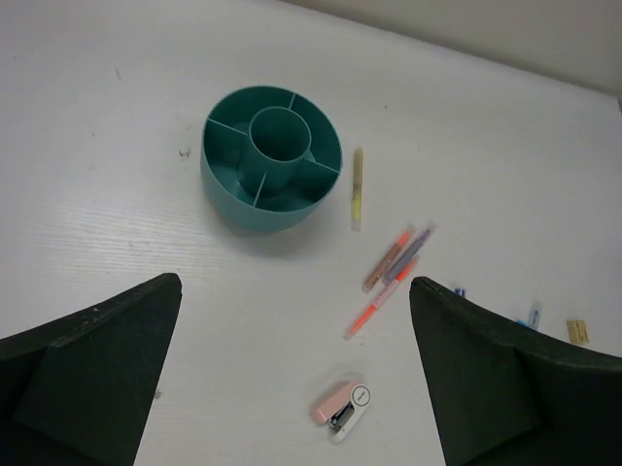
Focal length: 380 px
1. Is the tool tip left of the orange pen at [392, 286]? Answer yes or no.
yes
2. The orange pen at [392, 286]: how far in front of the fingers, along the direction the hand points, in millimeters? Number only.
182
